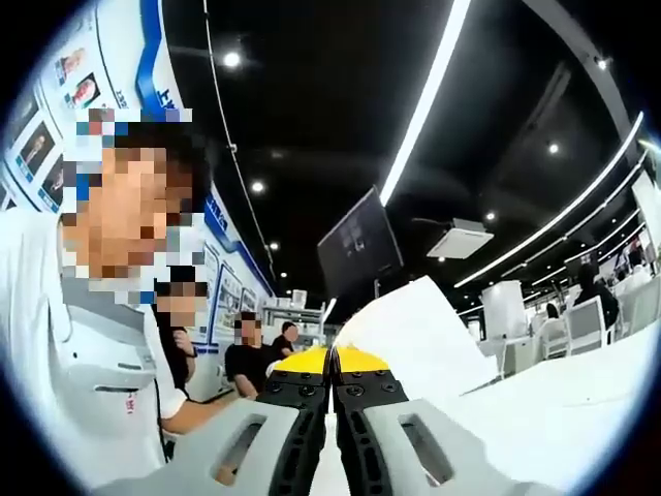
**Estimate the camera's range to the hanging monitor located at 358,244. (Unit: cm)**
About 98.6cm.

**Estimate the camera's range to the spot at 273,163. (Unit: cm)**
About 249.4cm.

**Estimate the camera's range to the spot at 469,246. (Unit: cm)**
About 311.1cm.

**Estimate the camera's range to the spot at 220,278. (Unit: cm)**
About 258.4cm.

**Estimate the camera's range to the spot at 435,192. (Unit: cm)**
About 267.8cm.

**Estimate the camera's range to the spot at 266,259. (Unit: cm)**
About 479.1cm.

